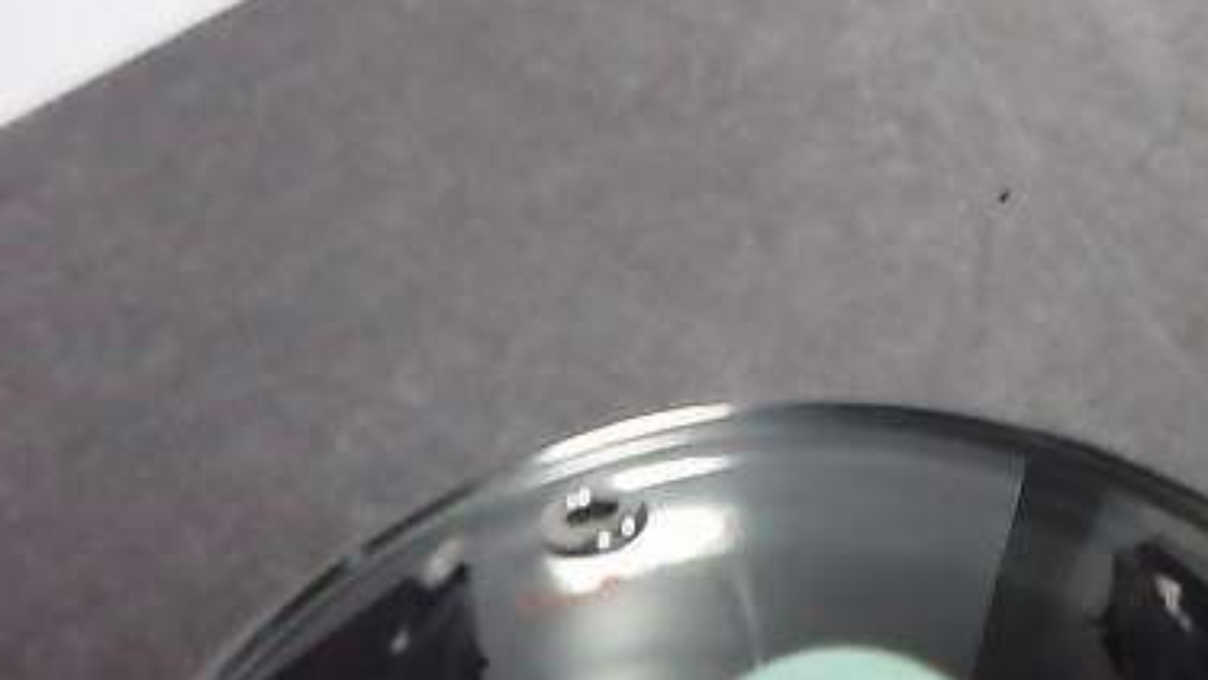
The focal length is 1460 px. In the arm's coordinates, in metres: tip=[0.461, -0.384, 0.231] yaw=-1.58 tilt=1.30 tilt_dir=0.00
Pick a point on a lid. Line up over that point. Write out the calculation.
Lid: at (713, 552)
Going straight down, the gripper lands at: (812, 642)
Error right in the image ≈ -0.014 m
Error up in the image ≈ 0.051 m
Image right, in the arm's axes = (cos(yaw), sin(yaw)) = (cos(-1.58), sin(-1.58)) = (-0.009, -1.000)
Image up, in the arm's axes = (-sin(yaw), cos(yaw)) = (1.000, -0.009)
Move = error right × image right + error up × image up = -0.014 × (-0.009, -1.000) + 0.051 × (1.000, -0.009) = (0.051, 0.014) m
Goal = tip + move = (0.461, -0.384) + (0.051, 0.014) = (0.512, -0.370) m
Length of the move = √(0.051² + 0.014²) = 0.053 m
Lined up before moving (within 0.02 m)? 0.053 ≥ 0.02, so no
